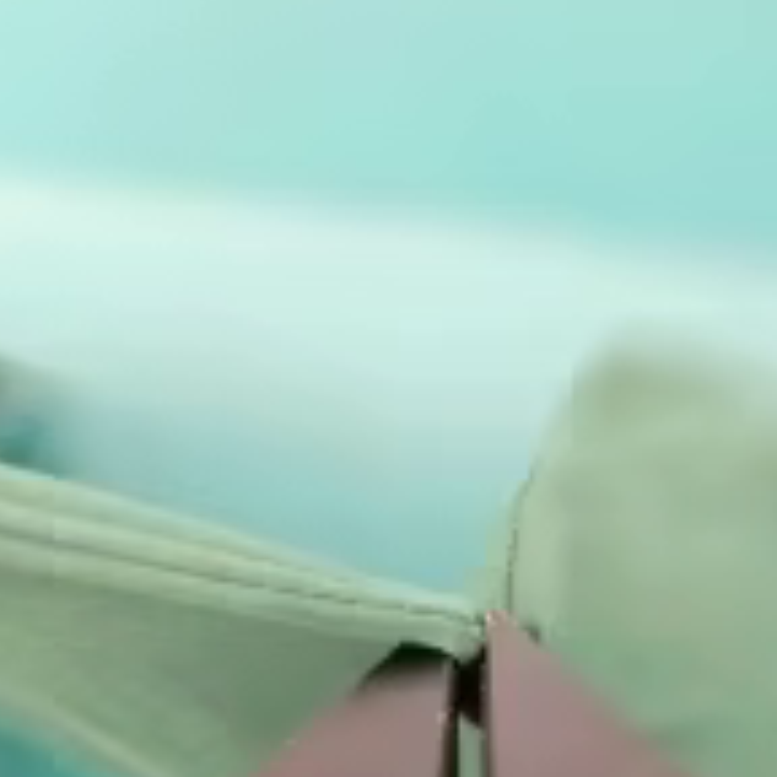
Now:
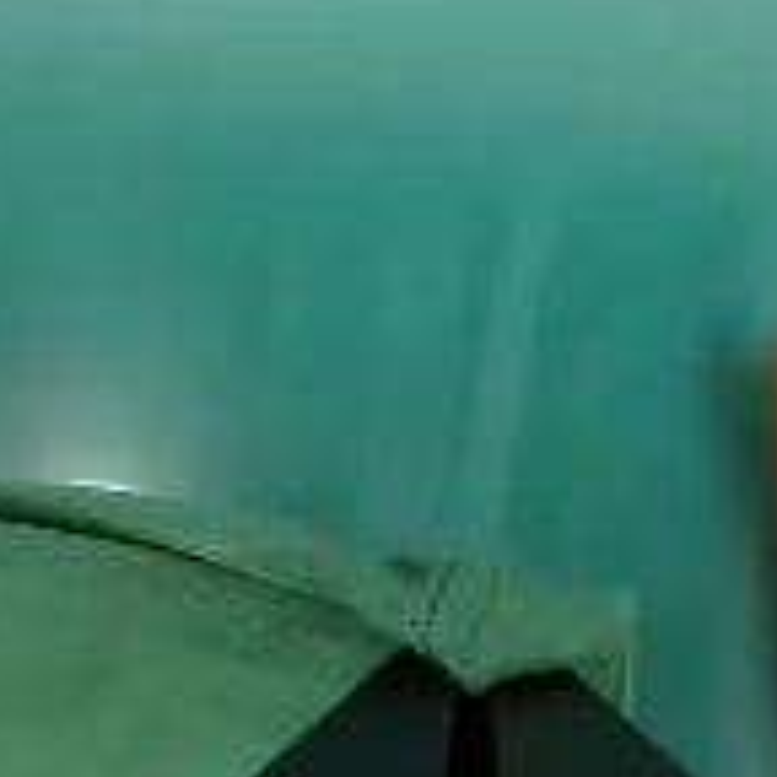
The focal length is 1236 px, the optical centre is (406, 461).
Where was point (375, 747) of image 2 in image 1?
on the gripper
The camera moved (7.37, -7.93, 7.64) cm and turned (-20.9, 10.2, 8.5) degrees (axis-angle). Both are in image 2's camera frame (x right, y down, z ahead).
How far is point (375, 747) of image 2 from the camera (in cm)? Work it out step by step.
Match in image 1: it moves with the camera, so can't triangulate
Depth ≈ 12.2 cm
